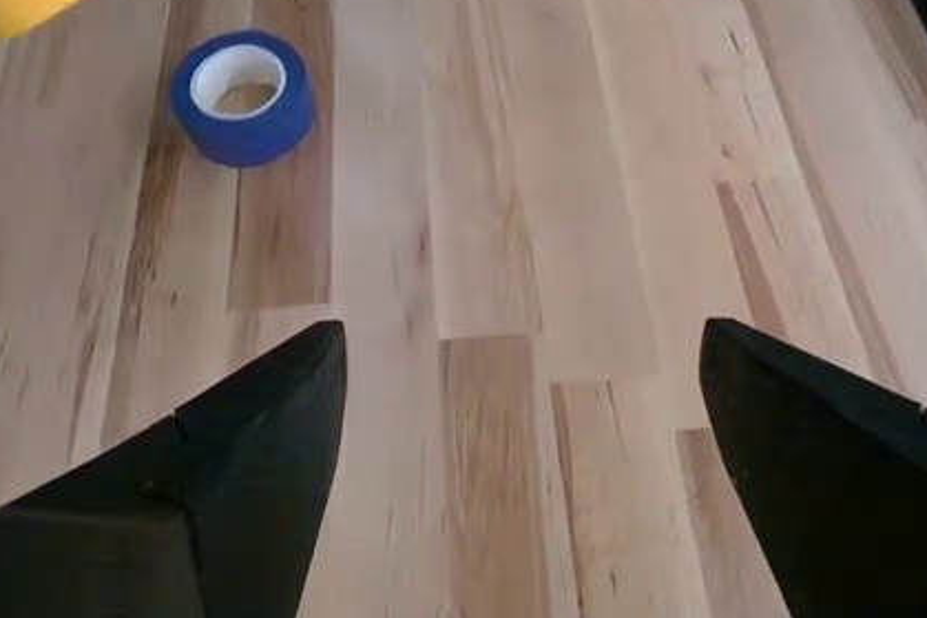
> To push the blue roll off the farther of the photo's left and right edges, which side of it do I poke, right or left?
Left
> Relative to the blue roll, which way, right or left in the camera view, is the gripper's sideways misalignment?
Right
